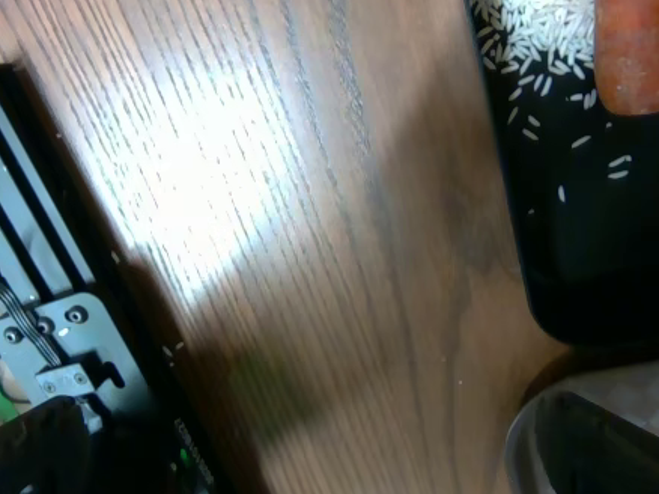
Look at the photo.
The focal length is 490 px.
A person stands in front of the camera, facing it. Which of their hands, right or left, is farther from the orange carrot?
Right.
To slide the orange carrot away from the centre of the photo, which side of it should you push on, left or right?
Left.
